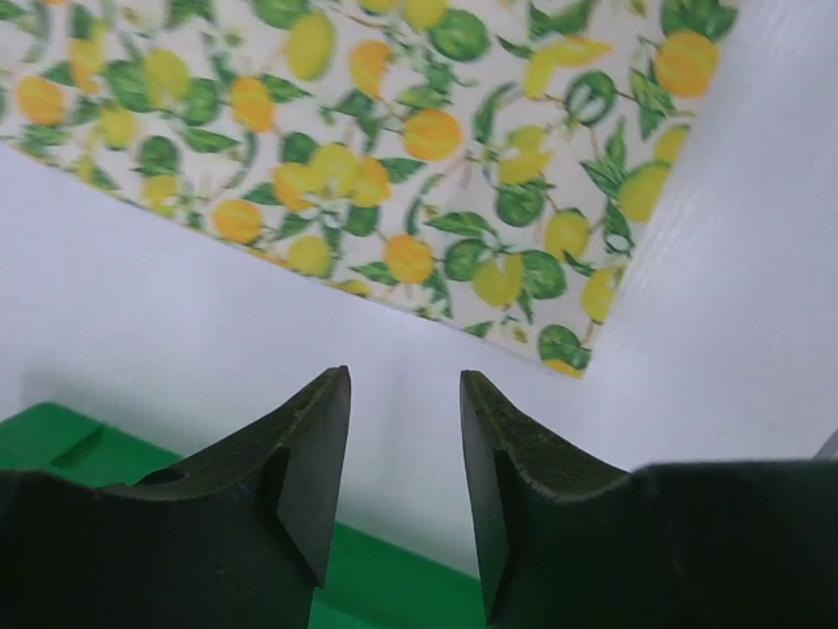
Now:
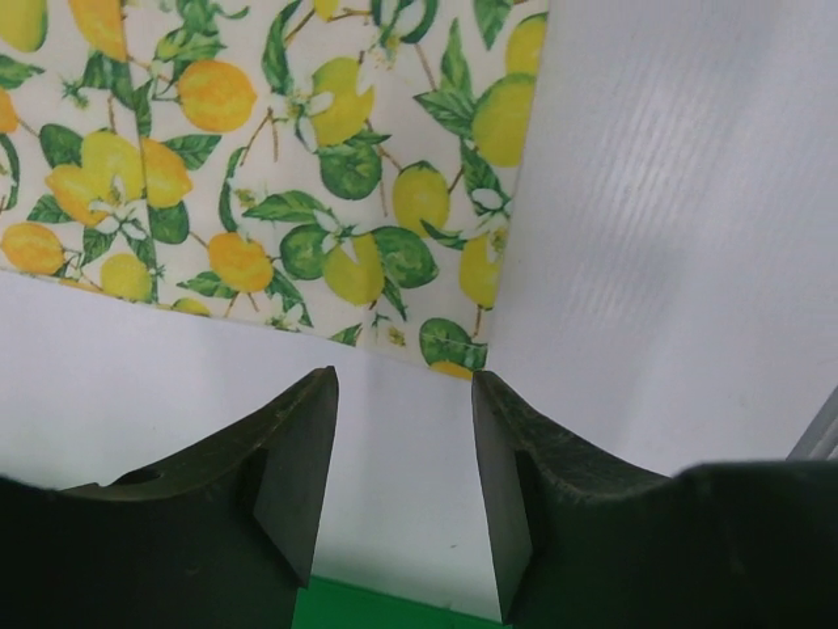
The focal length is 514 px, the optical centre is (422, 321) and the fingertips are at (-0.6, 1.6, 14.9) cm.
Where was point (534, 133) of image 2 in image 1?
[663, 202]
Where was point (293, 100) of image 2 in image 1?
[489, 148]
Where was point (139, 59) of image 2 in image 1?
[385, 100]
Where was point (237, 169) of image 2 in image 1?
[431, 189]
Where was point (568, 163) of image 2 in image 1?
[682, 227]
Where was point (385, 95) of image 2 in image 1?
[559, 157]
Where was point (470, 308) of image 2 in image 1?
[585, 321]
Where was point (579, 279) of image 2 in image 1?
[672, 312]
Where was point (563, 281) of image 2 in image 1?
[660, 311]
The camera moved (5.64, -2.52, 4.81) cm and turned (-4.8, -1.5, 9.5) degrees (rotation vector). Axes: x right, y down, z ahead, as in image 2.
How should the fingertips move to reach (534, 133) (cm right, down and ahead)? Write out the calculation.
Same point in image 1: (663, 202)
Lens distortion: small
Without the rotation = (663, 202) rotated by (4.8, 1.5, -9.5) degrees = (659, 113)
Parallax in x = 659 - 534 = 125 px
Pixels from centre = 659 - 422 = 237 px
Depth = (focal length × move right - pixels from centre × move ahead) / parallax = (514 × 5.64 - 237 × 4.81) / 125 = (2898.96 - 1139.97) / 125 = 1758.99 / 125 = 14.1 cm
Right of the camera = (x - centre x) × depth / focal length = (534 - 422) × 14.1 / 514 = 3.1 cm
Down from the camera = (y - centre y) × depth / focal length = (133 - 321) × 14.1 / 514 = -5.2 cm
From the fingertips = (right, down, depth) - fingertips = (3.1, -5.2, 14.1) - (-0.6, 1.6, 14.9) = (3.7, -6.8, -0.8) cm
Is that point where the fingertips would close? no
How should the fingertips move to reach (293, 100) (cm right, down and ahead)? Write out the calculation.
Same point in image 1: (489, 148)
Lens distortion: small
Without the rotation = (489, 148) rotated by (4.8, 1.5, -9.5) degrees = (471, 88)
Parallax in x = 471 - 293 = 178 px
Pixels from centre = 471 - 422 = 49 px
Depth = (focal length × move right - pixels from centre × move ahead) / parallax = (514 × 5.64 - 49 × 4.81) / 178 = (2898.96 - 235.69) / 178 = 2663.27 / 178 = 15.0 cm
Right of the camera = (x - centre x) × depth / focal length = (293 - 422) × 15.0 / 514 = -3.8 cm
Down from the camera = (y - centre y) × depth / focal length = (100 - 321) × 15.0 / 514 = -6.4 cm
From the fingertips = (right, down, depth) - fingertips = (-3.8, -6.4, 15.0) - (-0.6, 1.6, 14.9) = (-3.2, -8.0, 0.1) cm
Is that point where the fingertips would close? no
